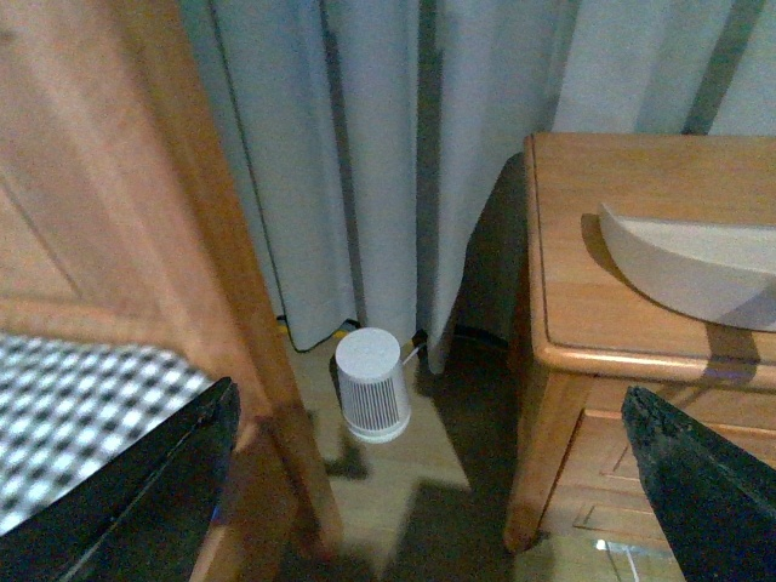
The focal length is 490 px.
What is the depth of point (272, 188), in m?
0.760
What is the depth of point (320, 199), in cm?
80.4
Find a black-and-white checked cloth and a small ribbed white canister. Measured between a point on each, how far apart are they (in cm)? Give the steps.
Black-and-white checked cloth: at (73, 414), depth ≈ 38.2 cm
Small ribbed white canister: at (372, 382), depth ≈ 79.2 cm
Offset in the image plane ≈ 23.1 cm
Depth offset = 79.2 - 38.2 = 41.0 cm
Total distance = sqrt(offset in the image plane^2 + depth offset^2) = sqrt(23.1^2 + 41.0^2) = 47.1 cm
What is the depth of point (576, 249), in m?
0.476
